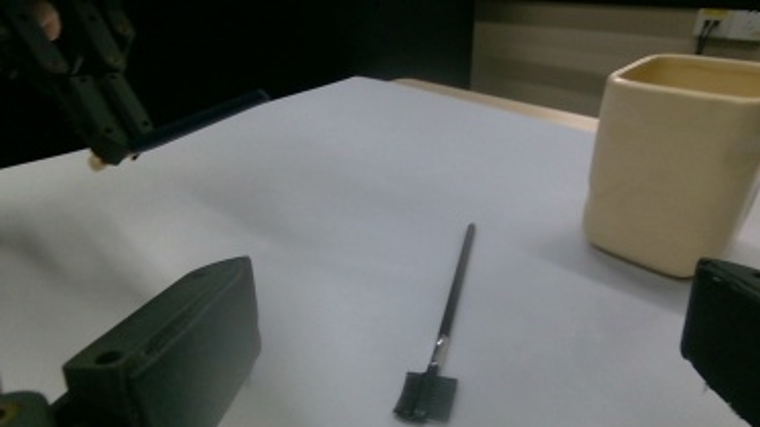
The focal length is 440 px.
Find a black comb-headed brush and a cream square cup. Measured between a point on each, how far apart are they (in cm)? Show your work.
Black comb-headed brush: at (424, 403), depth ~ 19.8 cm
Cream square cup: at (696, 110), depth ~ 21.0 cm
Gap across the image ~ 18.9 cm
Depth gap = 21.0 - 19.8 = 1.2 cm
Total distance = sqrt(gap across the image**2 + depth gap**2) = sqrt(18.9**2 + 1.2**2) = 18.9 cm
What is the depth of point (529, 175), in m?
0.391
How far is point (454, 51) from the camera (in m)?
1.342
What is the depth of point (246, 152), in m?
0.463
